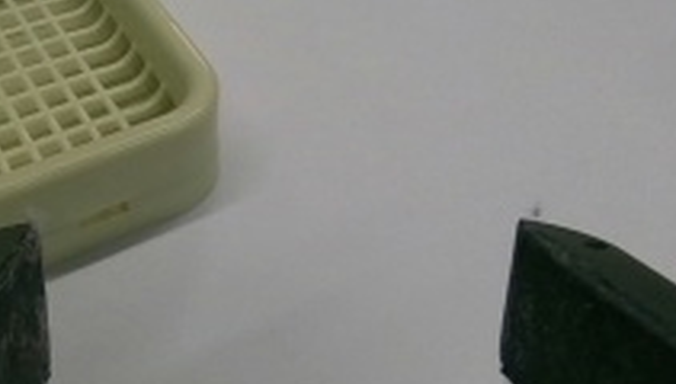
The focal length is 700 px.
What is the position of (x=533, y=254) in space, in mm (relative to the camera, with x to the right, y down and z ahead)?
(26, 9, 101)

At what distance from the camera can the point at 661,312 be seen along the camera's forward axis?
0.082 metres

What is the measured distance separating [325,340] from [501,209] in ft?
0.237

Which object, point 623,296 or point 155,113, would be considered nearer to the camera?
point 623,296

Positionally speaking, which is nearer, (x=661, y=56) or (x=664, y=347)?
(x=664, y=347)

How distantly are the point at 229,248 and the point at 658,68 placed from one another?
0.586ft

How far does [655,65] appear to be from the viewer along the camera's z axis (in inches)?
10.99

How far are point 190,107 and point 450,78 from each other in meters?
0.109

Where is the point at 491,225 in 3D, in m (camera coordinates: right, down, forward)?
(0.043, 0.010, 0.211)

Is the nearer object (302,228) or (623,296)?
(623,296)

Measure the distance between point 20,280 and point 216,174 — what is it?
0.367ft

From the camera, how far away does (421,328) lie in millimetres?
183

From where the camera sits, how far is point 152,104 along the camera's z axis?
18.8cm

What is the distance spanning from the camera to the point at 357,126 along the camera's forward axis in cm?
22.8

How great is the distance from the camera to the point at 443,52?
0.262 metres

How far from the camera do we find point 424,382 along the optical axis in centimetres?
17.4

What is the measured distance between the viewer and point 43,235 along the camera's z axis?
0.162 metres
